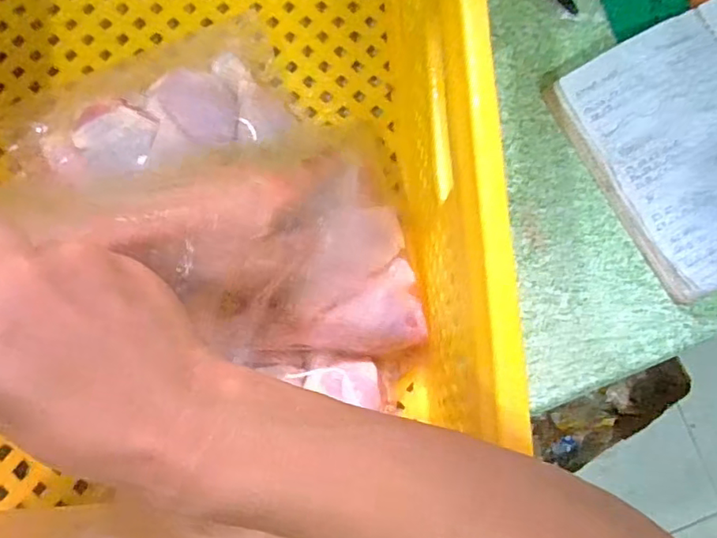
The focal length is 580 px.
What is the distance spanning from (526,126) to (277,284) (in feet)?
0.832

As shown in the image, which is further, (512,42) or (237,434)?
(512,42)

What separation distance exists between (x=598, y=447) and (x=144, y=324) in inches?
43.93

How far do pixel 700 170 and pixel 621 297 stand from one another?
0.385ft

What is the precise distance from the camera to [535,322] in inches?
16.58

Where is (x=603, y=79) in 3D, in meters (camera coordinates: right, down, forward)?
(0.188, -0.142, 0.448)

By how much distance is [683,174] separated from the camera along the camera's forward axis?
1.445ft

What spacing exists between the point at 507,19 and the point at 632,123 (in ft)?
0.441

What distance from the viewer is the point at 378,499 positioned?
0.187 metres

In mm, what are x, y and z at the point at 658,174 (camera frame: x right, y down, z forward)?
(231, -70, 440)

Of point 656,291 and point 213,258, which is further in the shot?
point 656,291

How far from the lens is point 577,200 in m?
0.447

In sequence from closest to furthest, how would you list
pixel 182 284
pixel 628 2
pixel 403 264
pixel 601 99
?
pixel 182 284
pixel 403 264
pixel 601 99
pixel 628 2

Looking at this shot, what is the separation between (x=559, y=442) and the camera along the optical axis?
111.8 centimetres

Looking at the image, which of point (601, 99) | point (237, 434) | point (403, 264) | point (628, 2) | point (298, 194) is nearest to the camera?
point (237, 434)

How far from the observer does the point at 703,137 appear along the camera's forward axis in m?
0.447

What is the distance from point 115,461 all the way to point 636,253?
0.396m

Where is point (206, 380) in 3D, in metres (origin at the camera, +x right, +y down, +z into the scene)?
(-0.050, 0.038, 0.191)

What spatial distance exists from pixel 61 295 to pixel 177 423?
0.052m

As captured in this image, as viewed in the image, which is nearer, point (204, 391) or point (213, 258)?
point (204, 391)

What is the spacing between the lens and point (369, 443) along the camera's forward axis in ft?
0.630

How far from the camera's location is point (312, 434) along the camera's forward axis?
0.190 metres

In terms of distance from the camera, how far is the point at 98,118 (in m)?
0.412
